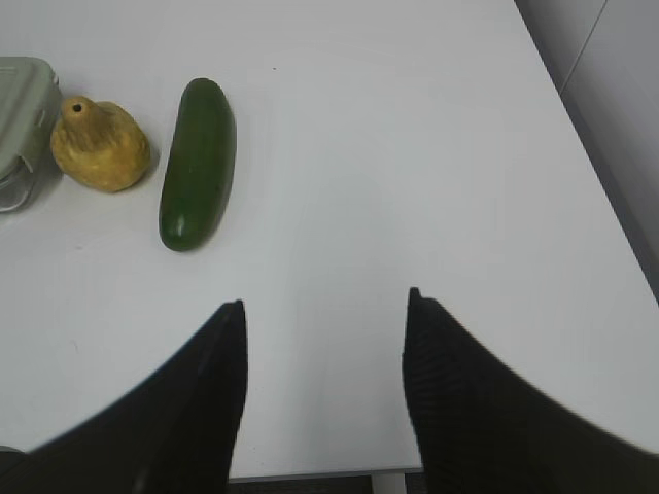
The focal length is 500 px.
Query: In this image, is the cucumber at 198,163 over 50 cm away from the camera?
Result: no
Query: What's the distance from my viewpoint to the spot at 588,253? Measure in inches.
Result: That's 15.9 in.
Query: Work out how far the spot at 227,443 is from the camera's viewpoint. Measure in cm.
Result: Close to 10.1 cm.
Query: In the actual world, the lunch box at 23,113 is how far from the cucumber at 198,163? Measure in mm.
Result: Somewhere around 138 mm.
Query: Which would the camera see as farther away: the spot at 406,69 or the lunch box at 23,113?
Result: The spot at 406,69 lies farther out.
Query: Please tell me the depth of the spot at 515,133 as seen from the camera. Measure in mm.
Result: 480 mm or so.
